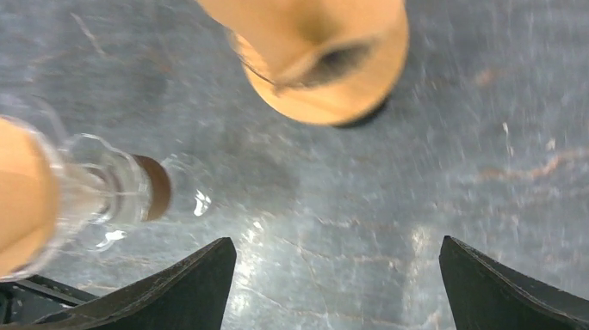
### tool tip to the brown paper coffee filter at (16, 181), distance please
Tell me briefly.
About 18.3 centimeters from the brown paper coffee filter at (16, 181).

